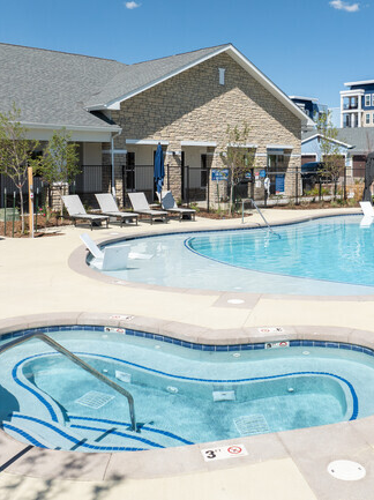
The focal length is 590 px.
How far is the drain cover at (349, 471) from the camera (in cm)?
432.8
